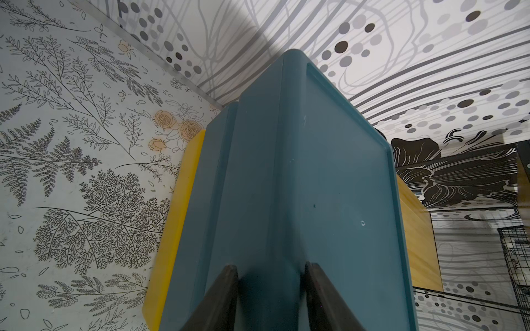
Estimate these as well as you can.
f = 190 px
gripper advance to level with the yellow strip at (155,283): 6.7 cm
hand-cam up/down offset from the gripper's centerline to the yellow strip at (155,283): down by 11.4 cm
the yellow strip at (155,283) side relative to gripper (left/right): left
